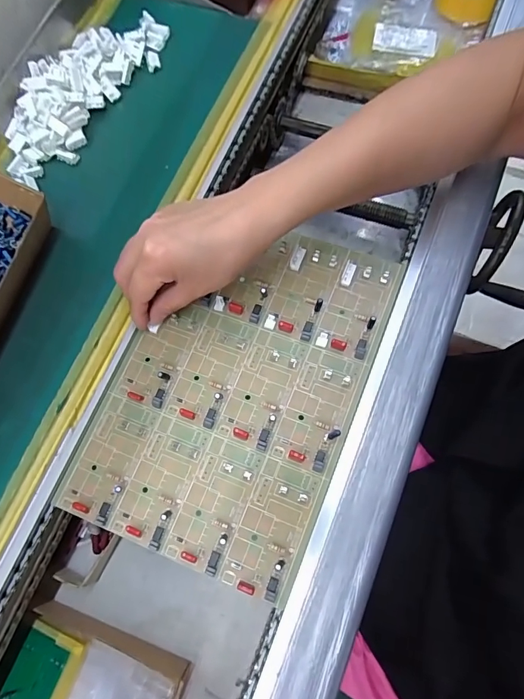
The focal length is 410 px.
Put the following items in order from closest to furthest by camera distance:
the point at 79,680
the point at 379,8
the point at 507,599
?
the point at 507,599
the point at 79,680
the point at 379,8

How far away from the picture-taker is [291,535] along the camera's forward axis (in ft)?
0.923

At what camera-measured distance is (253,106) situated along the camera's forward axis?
1.476 ft

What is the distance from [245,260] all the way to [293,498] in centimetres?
17.6

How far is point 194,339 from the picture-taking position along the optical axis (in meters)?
0.346

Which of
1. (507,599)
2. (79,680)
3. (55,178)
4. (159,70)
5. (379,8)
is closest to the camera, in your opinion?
(507,599)

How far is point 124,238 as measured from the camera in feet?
1.325

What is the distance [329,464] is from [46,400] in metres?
0.228

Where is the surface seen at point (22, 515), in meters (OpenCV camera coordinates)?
(-0.178, 0.125, 0.278)

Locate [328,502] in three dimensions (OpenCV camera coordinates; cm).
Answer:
(4.9, 11.9, 30.1)

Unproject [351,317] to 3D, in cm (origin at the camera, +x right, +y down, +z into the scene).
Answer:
(7.2, -2.1, 35.5)

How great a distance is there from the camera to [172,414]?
318mm

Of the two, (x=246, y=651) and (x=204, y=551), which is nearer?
(x=204, y=551)

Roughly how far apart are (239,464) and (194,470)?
35mm

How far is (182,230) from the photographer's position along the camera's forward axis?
0.948 feet

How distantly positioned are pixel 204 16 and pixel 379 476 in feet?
1.595

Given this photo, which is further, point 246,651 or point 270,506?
point 246,651

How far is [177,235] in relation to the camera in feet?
0.943

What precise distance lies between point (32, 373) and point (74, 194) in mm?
176

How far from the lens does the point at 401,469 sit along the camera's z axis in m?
0.290

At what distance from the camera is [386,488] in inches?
11.15

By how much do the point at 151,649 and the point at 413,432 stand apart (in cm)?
28.9

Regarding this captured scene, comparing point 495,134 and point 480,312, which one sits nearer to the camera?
point 495,134
